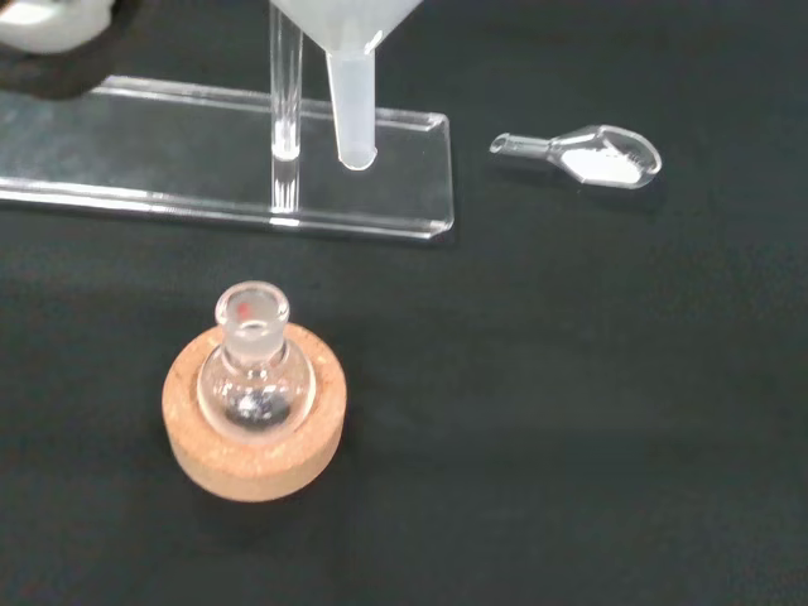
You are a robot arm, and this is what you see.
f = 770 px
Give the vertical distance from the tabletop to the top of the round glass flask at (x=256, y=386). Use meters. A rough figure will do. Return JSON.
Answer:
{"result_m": 0.09}
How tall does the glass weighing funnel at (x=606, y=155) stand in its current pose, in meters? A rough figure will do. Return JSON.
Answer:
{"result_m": 0.02}
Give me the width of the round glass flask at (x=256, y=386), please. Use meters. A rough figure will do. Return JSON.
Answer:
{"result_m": 0.04}
